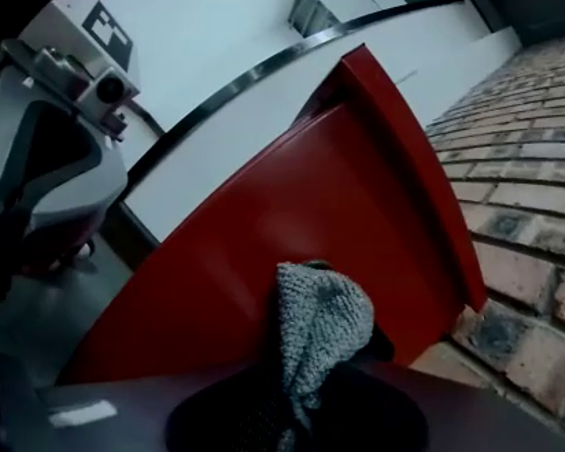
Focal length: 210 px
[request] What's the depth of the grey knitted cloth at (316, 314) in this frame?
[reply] 88 millimetres
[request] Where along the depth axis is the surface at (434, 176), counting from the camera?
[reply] 84 millimetres
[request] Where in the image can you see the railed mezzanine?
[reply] I can't see the railed mezzanine here.
